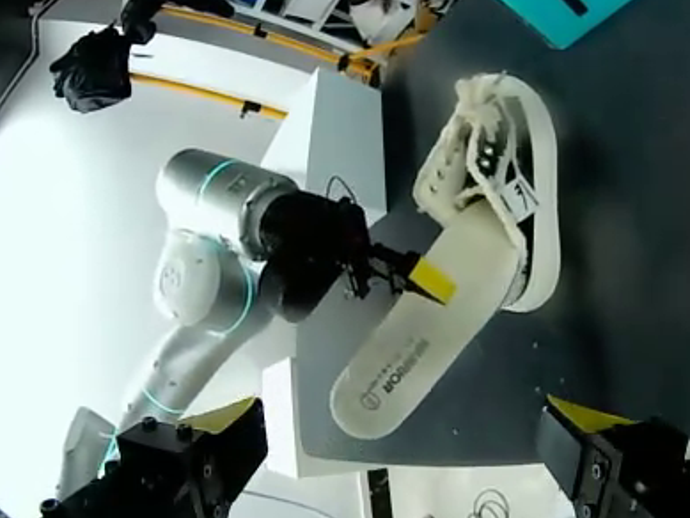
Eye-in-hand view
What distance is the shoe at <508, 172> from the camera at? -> Its depth is about 300 mm.
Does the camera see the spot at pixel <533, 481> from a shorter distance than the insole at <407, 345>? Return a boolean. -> False
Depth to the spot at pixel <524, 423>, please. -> 299 mm from the camera.
